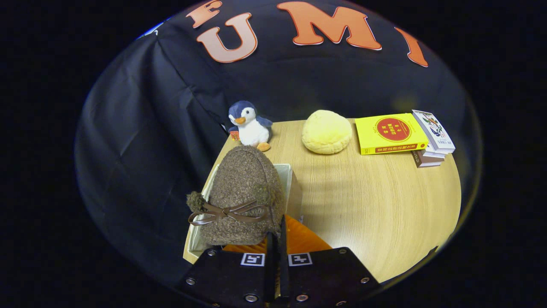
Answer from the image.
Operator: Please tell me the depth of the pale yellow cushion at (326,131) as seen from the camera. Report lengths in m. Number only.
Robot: 0.394
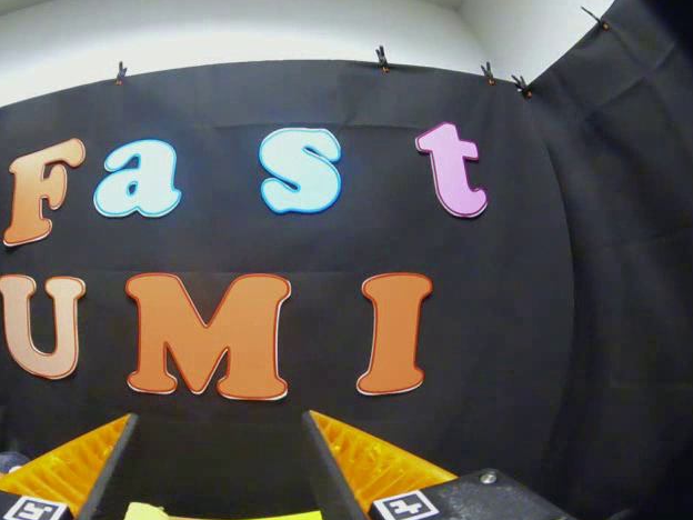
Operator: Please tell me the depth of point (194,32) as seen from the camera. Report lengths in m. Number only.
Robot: 1.034
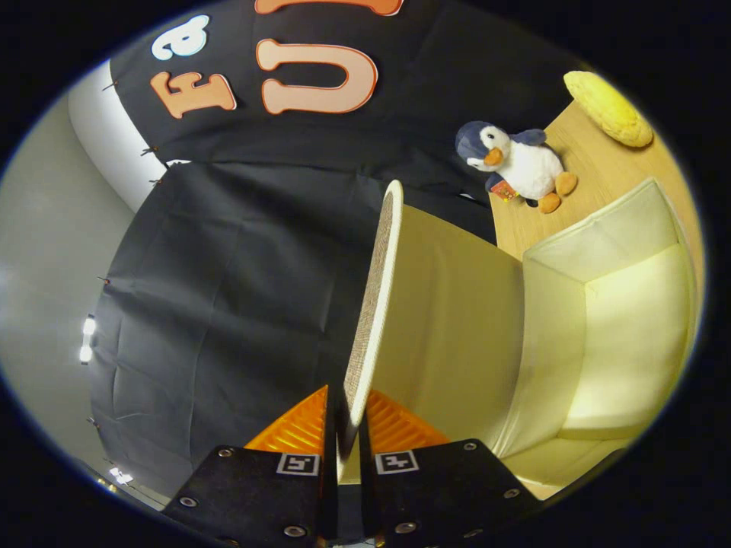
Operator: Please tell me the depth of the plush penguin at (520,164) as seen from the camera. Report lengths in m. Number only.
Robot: 0.324
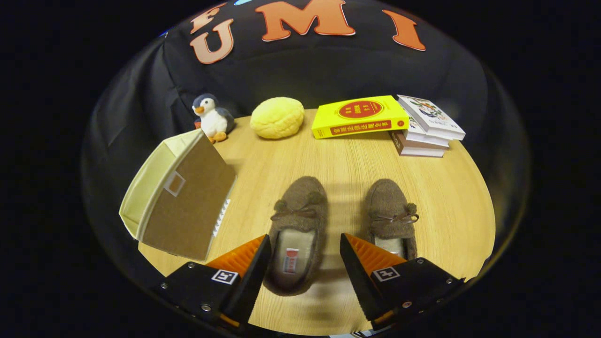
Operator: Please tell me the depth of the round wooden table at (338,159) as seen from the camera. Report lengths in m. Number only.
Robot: 0.375
